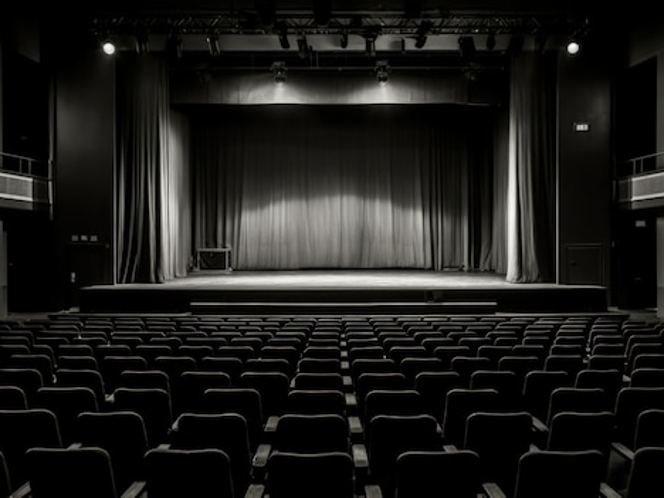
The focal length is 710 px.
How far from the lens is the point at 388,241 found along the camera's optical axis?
74.7 ft

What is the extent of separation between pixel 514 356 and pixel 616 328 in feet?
11.2

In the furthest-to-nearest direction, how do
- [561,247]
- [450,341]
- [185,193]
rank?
[185,193] > [561,247] > [450,341]

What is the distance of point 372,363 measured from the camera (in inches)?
225

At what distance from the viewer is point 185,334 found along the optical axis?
8349mm

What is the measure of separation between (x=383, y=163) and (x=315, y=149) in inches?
88.3

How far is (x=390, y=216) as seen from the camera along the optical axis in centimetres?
2286

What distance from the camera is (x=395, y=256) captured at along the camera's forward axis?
22.8 meters

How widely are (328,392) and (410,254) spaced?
60.3ft

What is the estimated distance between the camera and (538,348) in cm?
672

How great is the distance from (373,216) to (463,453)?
20.0m

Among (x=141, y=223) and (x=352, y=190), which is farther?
(x=352, y=190)

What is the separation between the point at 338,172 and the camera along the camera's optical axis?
22.9m

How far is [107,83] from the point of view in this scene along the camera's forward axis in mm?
17097

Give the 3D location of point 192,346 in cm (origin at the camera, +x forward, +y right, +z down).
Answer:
(693, -136, 96)

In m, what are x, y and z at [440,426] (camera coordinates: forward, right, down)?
(5.01, 0.77, 1.26)

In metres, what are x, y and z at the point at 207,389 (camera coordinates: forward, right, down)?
(4.87, -0.85, 0.96)

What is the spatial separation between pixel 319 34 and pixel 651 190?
811cm

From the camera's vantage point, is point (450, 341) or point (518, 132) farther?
point (518, 132)

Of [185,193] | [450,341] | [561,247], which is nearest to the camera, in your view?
[450,341]

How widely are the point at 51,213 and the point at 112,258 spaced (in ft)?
5.96

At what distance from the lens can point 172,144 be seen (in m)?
19.5
